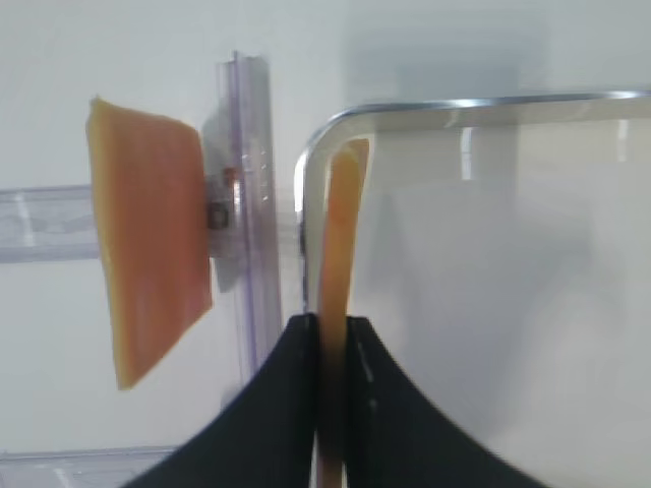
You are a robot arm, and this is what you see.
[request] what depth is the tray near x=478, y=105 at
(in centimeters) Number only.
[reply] 21
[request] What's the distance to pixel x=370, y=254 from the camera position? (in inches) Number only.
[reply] 9
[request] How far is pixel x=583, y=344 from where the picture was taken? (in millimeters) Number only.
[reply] 239
